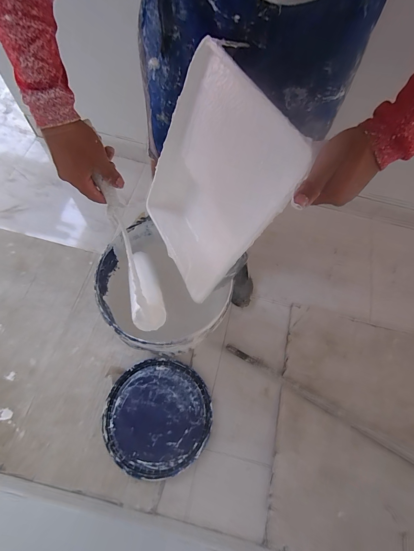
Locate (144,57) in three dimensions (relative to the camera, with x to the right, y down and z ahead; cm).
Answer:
(-12.7, -44.5, 56.5)

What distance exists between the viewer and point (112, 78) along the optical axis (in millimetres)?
1007

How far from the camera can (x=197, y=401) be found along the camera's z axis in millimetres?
843

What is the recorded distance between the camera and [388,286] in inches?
41.34

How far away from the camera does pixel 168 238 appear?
621mm

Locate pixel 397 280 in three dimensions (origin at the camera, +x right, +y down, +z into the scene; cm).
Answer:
(73.3, 2.1, 106.8)

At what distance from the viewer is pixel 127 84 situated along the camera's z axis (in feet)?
3.44

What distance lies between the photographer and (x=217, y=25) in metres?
0.44

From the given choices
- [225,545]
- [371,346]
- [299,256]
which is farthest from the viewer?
[299,256]

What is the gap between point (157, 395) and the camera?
83.1cm

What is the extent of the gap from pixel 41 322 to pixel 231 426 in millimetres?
692

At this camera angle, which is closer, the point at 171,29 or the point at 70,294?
the point at 171,29

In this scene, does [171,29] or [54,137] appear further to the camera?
[171,29]

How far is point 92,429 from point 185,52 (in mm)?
932

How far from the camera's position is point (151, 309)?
18.82 inches

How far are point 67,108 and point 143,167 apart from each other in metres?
0.86

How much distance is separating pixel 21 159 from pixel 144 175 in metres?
0.52

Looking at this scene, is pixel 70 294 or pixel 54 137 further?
pixel 70 294

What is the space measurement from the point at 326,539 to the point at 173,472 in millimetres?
449

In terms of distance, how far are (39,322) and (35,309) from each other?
0.166 feet

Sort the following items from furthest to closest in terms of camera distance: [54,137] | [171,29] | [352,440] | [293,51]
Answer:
1. [352,440]
2. [171,29]
3. [293,51]
4. [54,137]

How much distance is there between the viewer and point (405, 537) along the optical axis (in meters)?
0.77

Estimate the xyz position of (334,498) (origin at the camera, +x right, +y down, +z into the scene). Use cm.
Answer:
(36.3, 63.6, 78.8)
